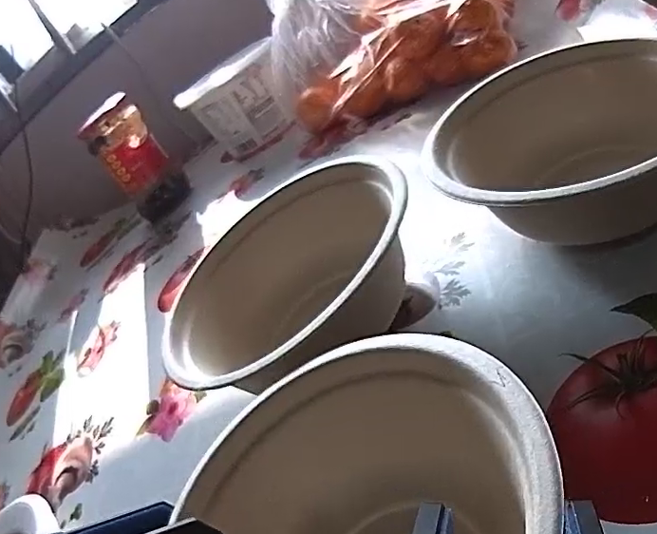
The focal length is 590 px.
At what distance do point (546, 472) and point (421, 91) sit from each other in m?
0.384

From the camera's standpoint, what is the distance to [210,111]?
0.566 metres

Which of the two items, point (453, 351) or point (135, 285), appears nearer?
point (453, 351)

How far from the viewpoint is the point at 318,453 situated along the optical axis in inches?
7.12

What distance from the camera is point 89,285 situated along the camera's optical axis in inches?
24.79

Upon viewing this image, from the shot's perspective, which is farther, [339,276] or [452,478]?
[339,276]

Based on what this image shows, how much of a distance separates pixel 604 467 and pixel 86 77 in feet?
2.721

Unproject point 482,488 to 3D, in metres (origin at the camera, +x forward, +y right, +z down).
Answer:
(0.151, 0.042, 0.062)

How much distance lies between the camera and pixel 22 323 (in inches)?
26.57

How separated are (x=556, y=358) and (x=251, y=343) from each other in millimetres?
154

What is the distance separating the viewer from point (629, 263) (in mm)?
203

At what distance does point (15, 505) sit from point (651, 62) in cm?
45.0

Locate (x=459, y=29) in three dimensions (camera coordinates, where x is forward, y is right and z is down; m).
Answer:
(0.411, 0.088, -0.182)

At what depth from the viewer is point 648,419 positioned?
0.153 meters

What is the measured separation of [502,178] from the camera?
25.6 cm

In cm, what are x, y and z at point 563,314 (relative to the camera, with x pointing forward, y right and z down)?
(20.4, 8.7, 1.7)

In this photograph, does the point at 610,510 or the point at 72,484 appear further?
the point at 72,484

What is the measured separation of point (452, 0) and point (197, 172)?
0.370m

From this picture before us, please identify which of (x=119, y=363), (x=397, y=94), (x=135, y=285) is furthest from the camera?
(x=135, y=285)

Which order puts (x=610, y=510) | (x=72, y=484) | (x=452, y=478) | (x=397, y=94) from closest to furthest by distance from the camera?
(x=610, y=510), (x=452, y=478), (x=72, y=484), (x=397, y=94)

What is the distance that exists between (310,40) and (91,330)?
0.316 m

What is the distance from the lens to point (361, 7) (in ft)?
1.534

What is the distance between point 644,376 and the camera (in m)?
0.165
